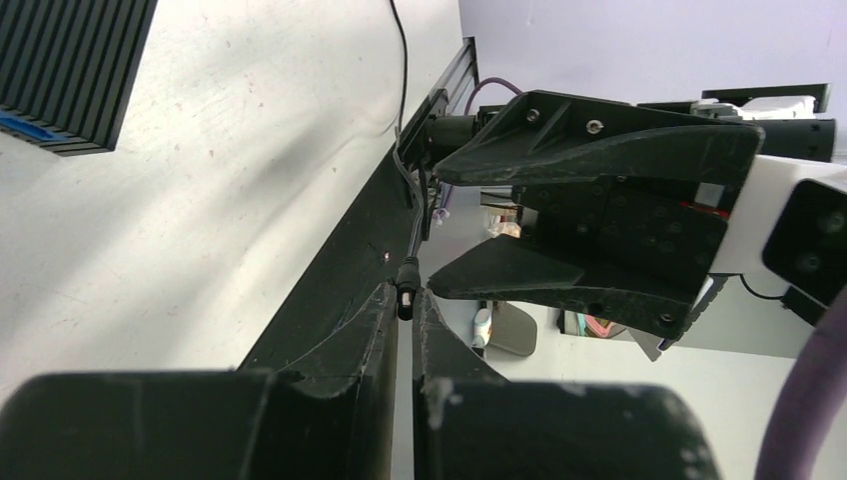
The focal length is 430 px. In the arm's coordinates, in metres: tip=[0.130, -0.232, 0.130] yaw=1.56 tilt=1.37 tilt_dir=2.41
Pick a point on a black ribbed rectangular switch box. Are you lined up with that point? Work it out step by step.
Black ribbed rectangular switch box: at (72, 40)
Where the gripper would land if lowered straight down: (142, 277)
Offset right in the image ≈ -0.044 m
Offset up in the image ≈ 0.081 m
Image right, in the arm's axes = (cos(yaw), sin(yaw)) = (cos(1.56), sin(1.56)) = (0.011, 1.000)
Image up, in the arm's axes = (-sin(yaw), cos(yaw)) = (-1.000, 0.011)
Move = offset right * image right + offset up * image up = -0.044 * (0.011, 1.000) + 0.081 * (-1.000, 0.011) = (-0.081, -0.043) m
Goal = tip + move = (0.130, -0.232) + (-0.081, -0.043) = (0.049, -0.275) m
Length of the move = sqrt((-0.081)^2 + (-0.043)^2) = 0.092 m
Lined up (within 0.02 m)? 0.092 >= 0.02, so no
